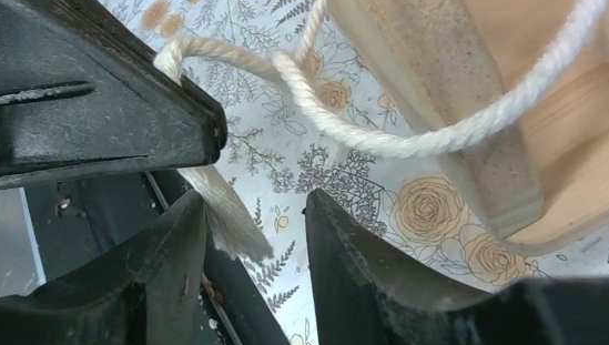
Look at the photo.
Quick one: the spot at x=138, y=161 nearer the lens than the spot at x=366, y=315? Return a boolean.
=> false
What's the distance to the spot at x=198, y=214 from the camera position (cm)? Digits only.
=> 12.7
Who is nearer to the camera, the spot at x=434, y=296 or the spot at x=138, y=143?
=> spot at x=434, y=296
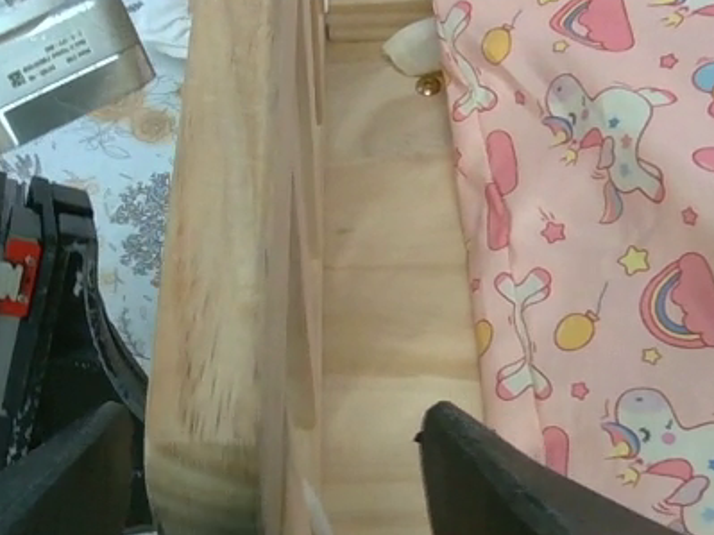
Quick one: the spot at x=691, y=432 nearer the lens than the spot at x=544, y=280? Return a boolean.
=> true
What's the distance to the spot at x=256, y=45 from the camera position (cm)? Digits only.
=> 13.1
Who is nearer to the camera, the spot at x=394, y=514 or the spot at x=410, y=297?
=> spot at x=394, y=514
